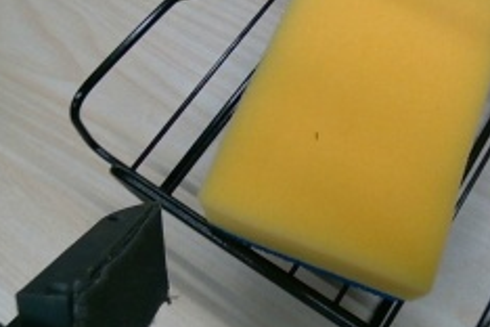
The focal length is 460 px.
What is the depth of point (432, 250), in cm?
12.8
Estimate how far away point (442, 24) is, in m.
0.151
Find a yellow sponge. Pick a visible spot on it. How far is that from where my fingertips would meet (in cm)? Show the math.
Where the fingertips would meet: at (334, 225), depth ≈ 11.2 cm
Yellow sponge: at (331, 183), depth ≈ 13.4 cm
Forward = object depth − fingertip depth = 13.4 − 11.2 = 2.2 cm
Right of the fingertips ≈ 0.1 cm
Down from the fingertips ≈ -1.1 cm
Straight-line distance = √(forward² + right² + down²) = √(2.2² + 0.1² + (-1.1)²) = 2.5 cm
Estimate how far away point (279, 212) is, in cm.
13.1
